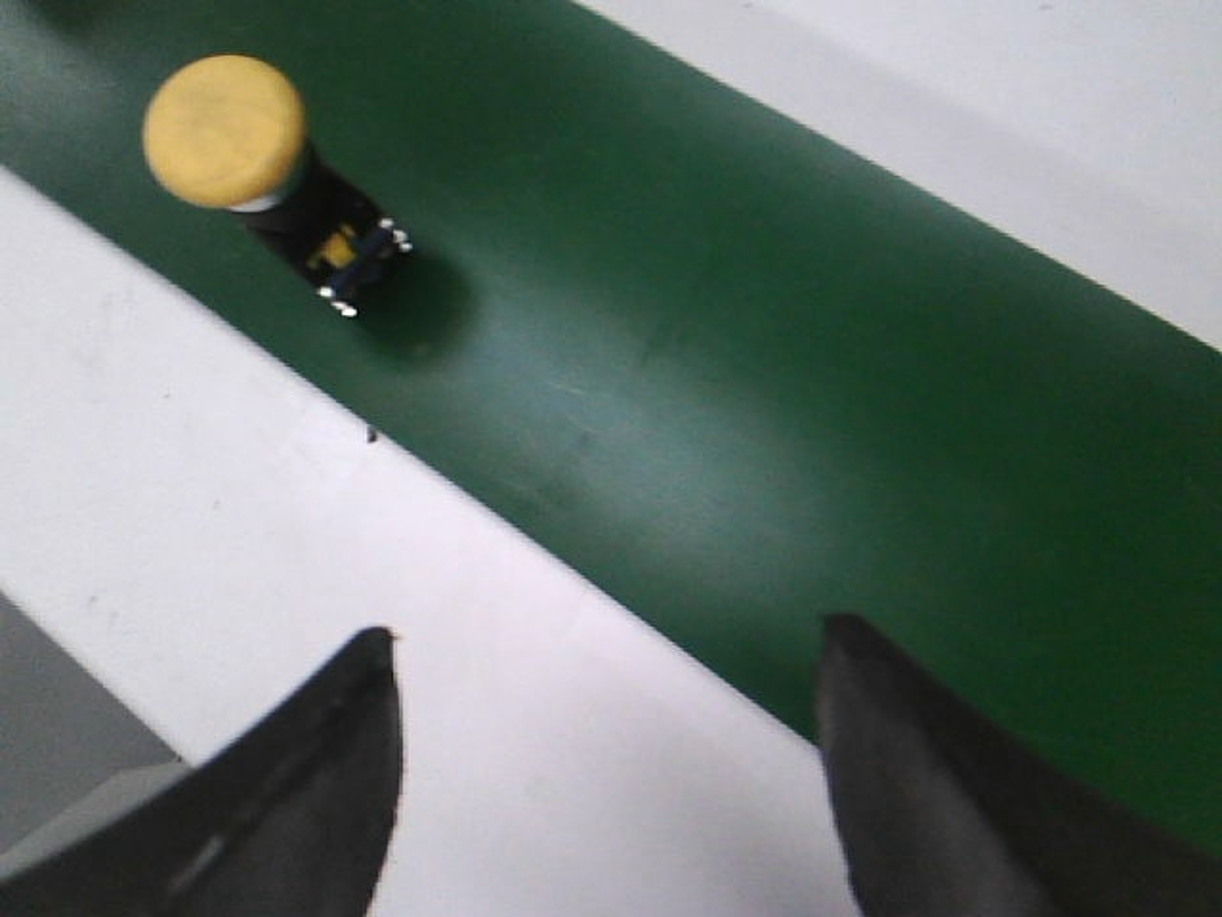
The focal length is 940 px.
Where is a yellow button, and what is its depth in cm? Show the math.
Location: (226, 119)
Edge pixels: (144, 131), (304, 131)
Size in the image = 304 − 144 = 160 px
Real size ≈ 3.5 cm
Distance = focal length × real size ÷ size in the image = 940 × 3.5 ÷ 160 = 20.6 cm
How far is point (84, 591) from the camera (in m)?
0.354
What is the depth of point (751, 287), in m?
0.273
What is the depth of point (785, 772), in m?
0.310
